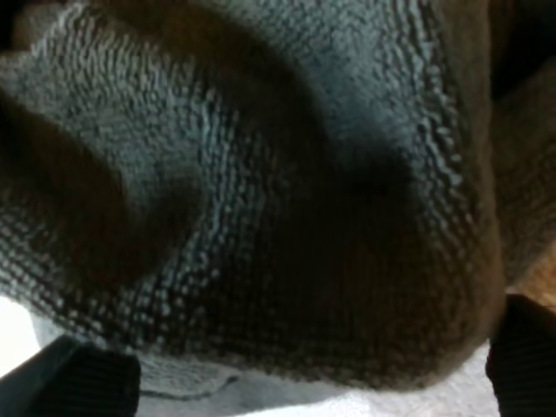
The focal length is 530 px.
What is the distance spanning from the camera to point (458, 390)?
153 mm

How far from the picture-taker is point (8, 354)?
35.0 centimetres
